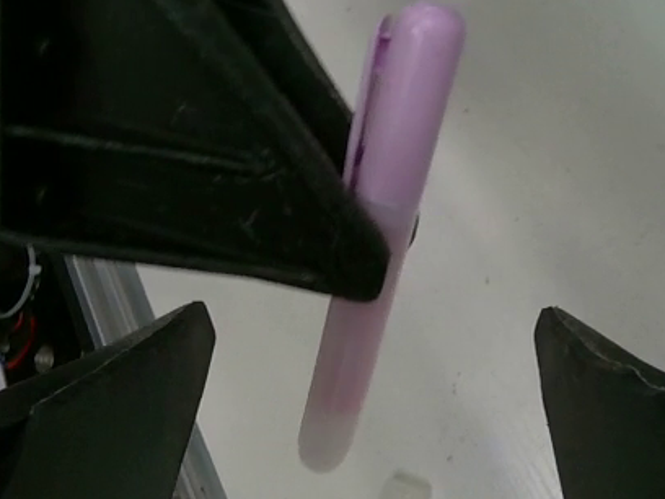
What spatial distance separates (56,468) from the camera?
0.293 ft

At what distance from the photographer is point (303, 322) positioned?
375mm

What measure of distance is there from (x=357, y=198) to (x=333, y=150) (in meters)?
0.02

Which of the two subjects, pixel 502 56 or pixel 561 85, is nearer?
pixel 561 85

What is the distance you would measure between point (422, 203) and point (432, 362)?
86 millimetres

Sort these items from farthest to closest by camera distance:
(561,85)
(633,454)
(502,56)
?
(502,56), (561,85), (633,454)

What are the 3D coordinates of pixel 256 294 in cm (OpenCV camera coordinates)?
(-4.5, 2.7, 39.8)

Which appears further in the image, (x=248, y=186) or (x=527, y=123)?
(x=527, y=123)

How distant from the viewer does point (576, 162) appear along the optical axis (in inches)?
11.93

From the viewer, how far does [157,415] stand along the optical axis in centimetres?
12.4

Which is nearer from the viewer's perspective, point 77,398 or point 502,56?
point 77,398

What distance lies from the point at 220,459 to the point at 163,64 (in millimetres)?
309

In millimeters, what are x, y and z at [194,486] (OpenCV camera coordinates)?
(-84, 145, 400)

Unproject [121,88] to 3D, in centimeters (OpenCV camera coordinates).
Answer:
(-4.1, -3.2, 13.0)

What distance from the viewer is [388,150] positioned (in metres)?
0.13

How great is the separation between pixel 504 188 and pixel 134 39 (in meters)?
0.23

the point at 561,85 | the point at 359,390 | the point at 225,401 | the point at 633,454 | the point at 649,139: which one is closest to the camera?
the point at 633,454

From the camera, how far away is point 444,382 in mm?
319

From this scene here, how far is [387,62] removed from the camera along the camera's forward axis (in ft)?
0.41

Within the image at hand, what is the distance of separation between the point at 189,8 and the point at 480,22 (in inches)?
10.54

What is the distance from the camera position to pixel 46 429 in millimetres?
87

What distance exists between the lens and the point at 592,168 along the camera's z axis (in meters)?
0.30

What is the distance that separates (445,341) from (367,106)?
213mm
